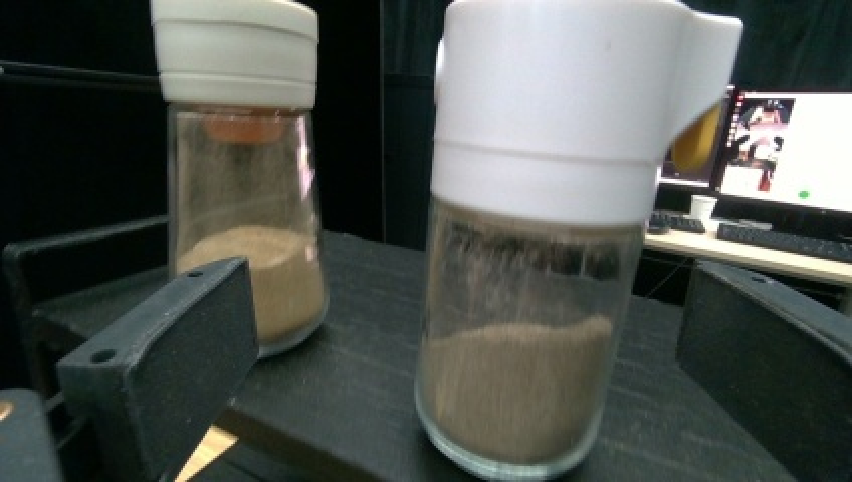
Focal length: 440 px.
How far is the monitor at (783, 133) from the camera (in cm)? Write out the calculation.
True size ≈ 45.0 cm
Edges: (782, 202), (784, 94)
Apparent size = √((784 − 782)² + (202 − 94)²) = 108 px
Distance from the camera = focal length × true size ÷ apparent size = 440 × 45.0 ÷ 108 = 183.3 cm
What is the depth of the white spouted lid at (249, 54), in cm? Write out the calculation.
True size ≈ 5.2 cm
Edges: (157, 54), (316, 54)
Apparent size = 316 − 157 = 159 px
Distance from the camera = focal length × true size ÷ apparent size = 440 × 5.2 ÷ 159 = 14.4 cm
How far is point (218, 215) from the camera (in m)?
0.155
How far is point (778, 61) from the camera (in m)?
2.041
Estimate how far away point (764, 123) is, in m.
1.855
